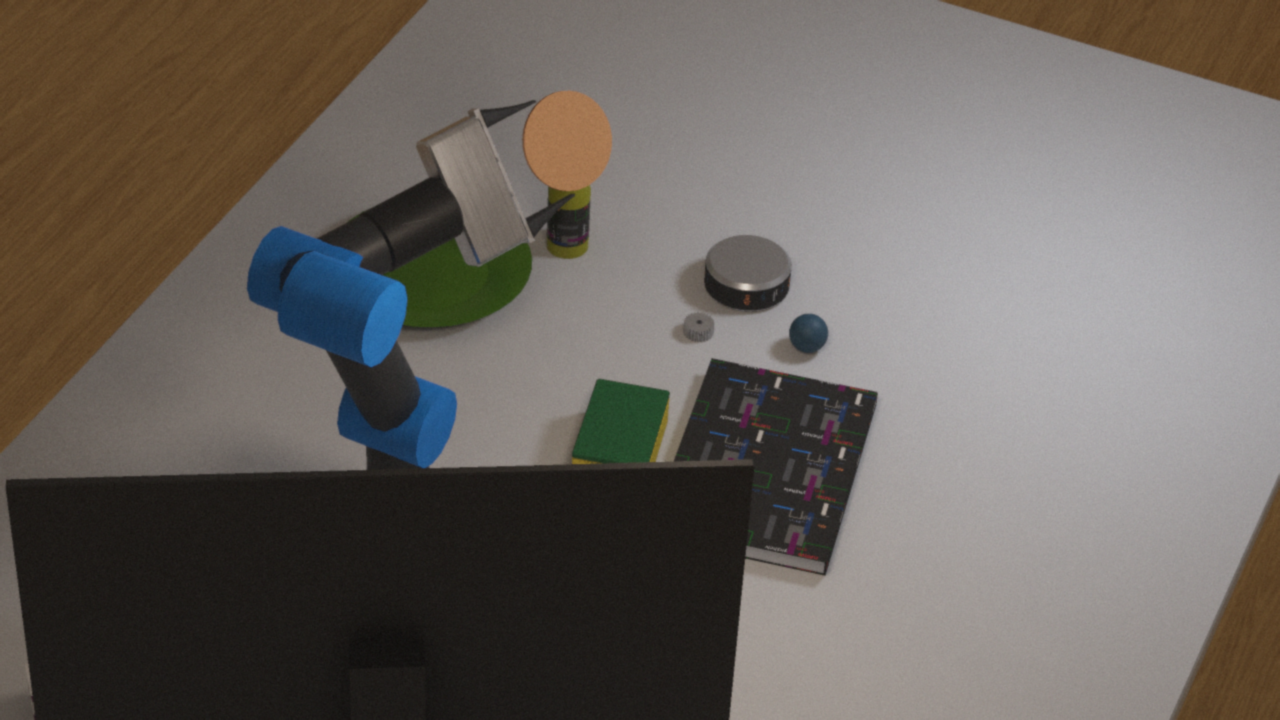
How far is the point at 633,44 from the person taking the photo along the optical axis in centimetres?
325.7

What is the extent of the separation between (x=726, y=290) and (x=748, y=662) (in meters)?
0.47

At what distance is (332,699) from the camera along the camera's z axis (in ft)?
7.30

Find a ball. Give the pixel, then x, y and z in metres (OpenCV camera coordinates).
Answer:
(808, 333), at (0.162, -0.025, 2.857)

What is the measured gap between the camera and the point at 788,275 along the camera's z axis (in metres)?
2.92

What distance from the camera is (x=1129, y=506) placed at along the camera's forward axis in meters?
2.74

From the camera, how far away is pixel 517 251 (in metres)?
2.96

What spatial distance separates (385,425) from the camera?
2.52 metres

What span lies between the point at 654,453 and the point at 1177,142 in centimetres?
77.6

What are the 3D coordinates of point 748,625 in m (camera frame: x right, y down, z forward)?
(0.095, 0.232, 2.605)

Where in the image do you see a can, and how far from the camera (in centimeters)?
(747, 273), 291.5 centimeters

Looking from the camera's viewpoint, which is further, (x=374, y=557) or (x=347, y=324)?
(x=347, y=324)

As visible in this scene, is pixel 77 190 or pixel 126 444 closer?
pixel 126 444

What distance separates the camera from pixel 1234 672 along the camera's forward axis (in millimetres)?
3850

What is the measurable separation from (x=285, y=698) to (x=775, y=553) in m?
0.59

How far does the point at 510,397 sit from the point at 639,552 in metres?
0.68

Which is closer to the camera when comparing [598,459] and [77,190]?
[598,459]

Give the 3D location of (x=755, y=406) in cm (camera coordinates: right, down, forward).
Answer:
(10.8, 4.4, 279.6)

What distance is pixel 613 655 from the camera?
222.1 centimetres
